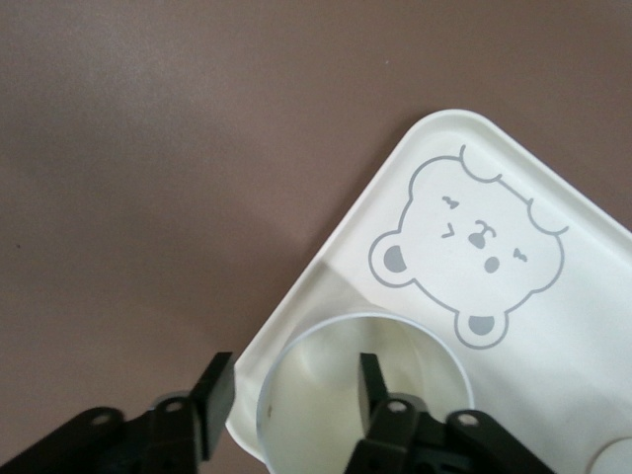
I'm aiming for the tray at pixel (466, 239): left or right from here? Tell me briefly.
My answer: right.
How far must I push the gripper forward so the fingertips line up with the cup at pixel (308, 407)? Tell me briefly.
1.0 in along the approach axis.
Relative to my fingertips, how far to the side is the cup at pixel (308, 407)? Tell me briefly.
0.2 in right, roughly.
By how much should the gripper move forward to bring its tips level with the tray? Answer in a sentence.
That'd be 2.2 in.
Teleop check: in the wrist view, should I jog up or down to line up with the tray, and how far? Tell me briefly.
2.3 in up in the tool frame.
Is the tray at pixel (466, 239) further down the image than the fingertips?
No.
